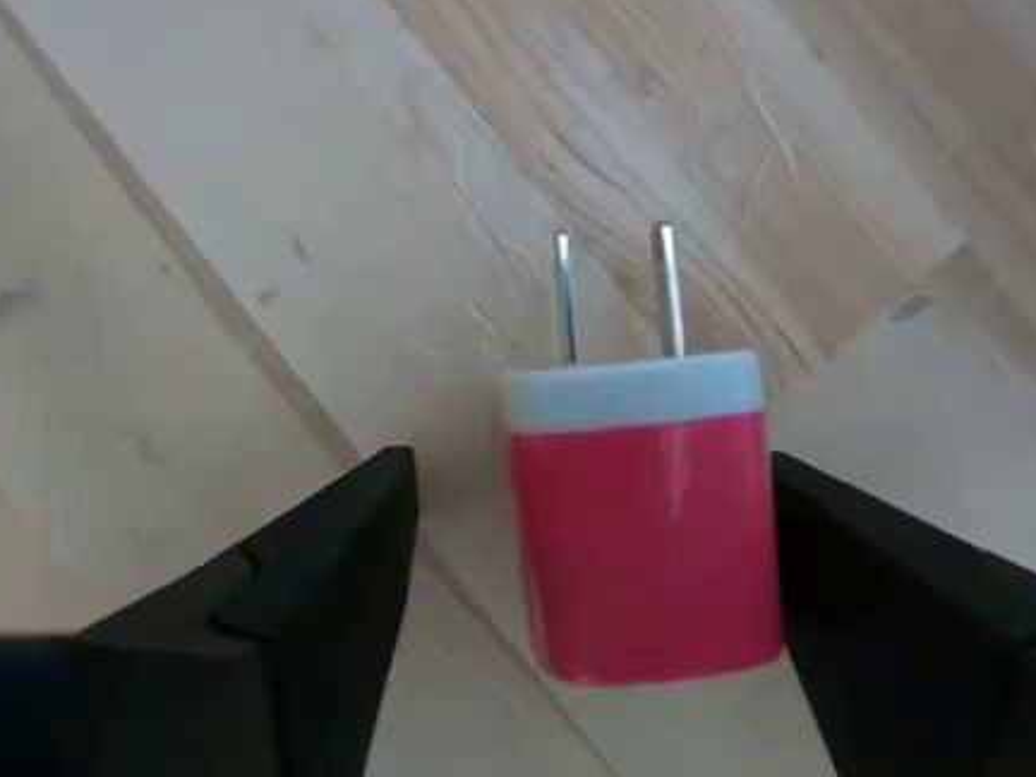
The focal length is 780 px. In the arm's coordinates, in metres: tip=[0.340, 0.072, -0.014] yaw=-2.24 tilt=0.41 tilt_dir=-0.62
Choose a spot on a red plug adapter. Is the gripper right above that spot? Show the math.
Red plug adapter: pixel (641, 476)
Where the gripper would land: (585, 483)
Gap right in the image ≈ 0.003 m
Gap up in the image ≈ 0.004 m
Image right, in the arm's axes = (cos(yaw), sin(yaw)) = (cos(-2.24), sin(-2.24)) = (-0.620, -0.784)
Image up, in the arm's axes = (-sin(yaw), cos(yaw)) = (0.784, -0.620)
Move = gap right * image right + gap up * image up = 0.003 * (-0.620, -0.784) + 0.004 * (0.784, -0.620) = (0.001, -0.005) m
Goal = tip + move = (0.340, 0.072) + (0.001, -0.005) = (0.341, 0.067) m
Length of the move = sqrt(0.001^2 + (-0.005)^2) = 0.005 m
Lined up (within 0.02 m)? 0.005 < 0.02, so yes
